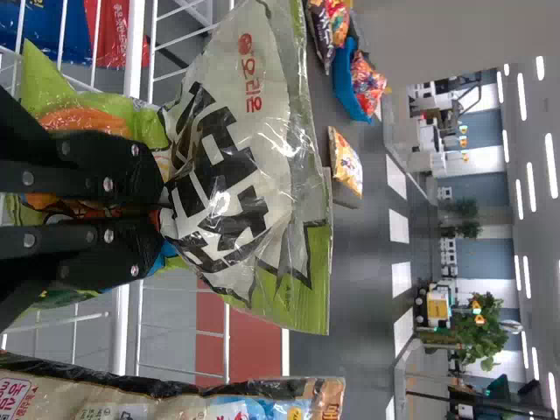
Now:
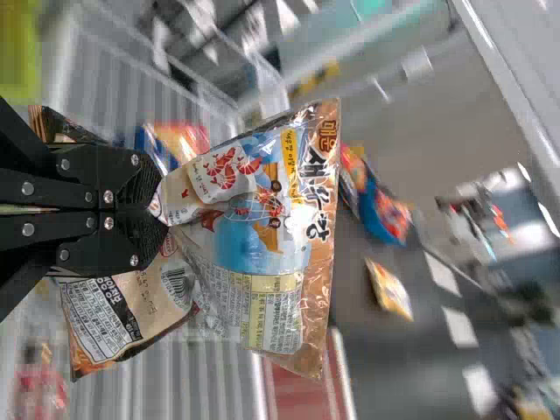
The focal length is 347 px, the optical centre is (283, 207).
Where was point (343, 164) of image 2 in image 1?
[325, 7]
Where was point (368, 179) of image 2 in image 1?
[350, 37]
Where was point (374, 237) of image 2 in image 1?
[342, 107]
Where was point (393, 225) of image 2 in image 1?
[365, 95]
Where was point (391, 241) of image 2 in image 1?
[359, 114]
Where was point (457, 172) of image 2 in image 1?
[446, 58]
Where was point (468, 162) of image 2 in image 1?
[462, 46]
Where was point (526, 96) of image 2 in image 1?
out of view
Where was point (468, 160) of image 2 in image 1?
[463, 44]
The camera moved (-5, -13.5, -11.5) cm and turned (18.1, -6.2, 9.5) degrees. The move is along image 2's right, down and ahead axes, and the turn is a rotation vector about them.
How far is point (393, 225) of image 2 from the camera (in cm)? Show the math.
Same point in image 1: (365, 95)
Lens distortion: small
Without the rotation = (365, 95) rotated by (-18.1, 6.2, -9.5) degrees = (390, 192)
Parallax in y = 192 - 225 = -33 px
Pixels from centre = 192 - 207 = -15 px
Depth = (focal length * move down - pixels from centre * move ahead) / parallax = (347 * (-13.5) - (-15) * (-11.5)) / (-33) = (-4684.5 - 172.5) / (-33) = -4857 / (-33) = 147.2 cm
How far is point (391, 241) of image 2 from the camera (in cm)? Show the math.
Same point in image 1: (359, 114)
Lens distortion: small
Without the rotation = (359, 114) rotated by (-18.1, 6.2, -9.5) degrees = (388, 210)
Parallax in y = 210 - 241 = -31 px
Pixels from centre = 210 - 207 = 3 px
Depth = (focal length * move down - pixels from centre * move ahead) / parallax = (347 * (-13.5) - 3 * (-11.5)) / (-31) = (-4684.5 - (-34.5)) / (-31) = -4650 / (-31) = 150.0 cm
